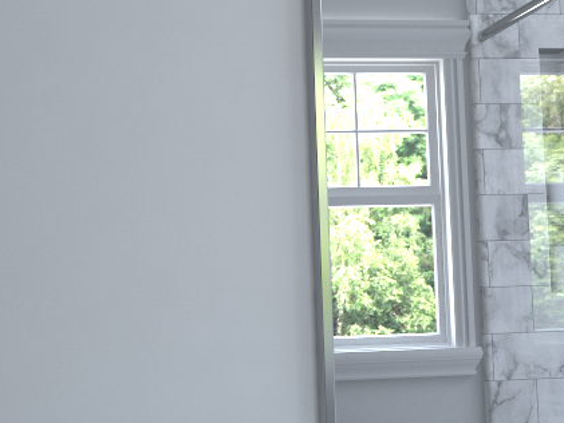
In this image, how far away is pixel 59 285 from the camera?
170 cm

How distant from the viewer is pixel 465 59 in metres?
1.82

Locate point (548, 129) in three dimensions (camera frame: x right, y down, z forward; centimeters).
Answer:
(41, -13, 183)

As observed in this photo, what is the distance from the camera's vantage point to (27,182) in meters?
1.70

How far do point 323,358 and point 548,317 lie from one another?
0.35 metres

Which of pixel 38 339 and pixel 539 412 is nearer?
pixel 38 339

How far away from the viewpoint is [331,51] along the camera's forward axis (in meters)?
1.77

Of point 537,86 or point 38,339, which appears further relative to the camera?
point 537,86

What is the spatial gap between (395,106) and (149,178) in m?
0.39

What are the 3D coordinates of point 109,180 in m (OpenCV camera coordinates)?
(-0.25, -0.05, 1.72)

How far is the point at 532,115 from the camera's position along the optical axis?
1830 millimetres

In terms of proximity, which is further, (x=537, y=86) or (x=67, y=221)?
(x=537, y=86)

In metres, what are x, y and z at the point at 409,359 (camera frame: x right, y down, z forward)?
(0.19, 0.22, 1.77)

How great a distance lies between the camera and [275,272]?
5.79 ft

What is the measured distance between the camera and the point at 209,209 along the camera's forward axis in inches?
68.9

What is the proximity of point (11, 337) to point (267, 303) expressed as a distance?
37 cm

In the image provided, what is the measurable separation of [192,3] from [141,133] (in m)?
0.21

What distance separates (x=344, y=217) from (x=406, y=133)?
0.16 meters

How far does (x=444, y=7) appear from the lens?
1813 mm

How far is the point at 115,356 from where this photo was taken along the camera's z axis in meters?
1.71

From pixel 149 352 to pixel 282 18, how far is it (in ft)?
1.76
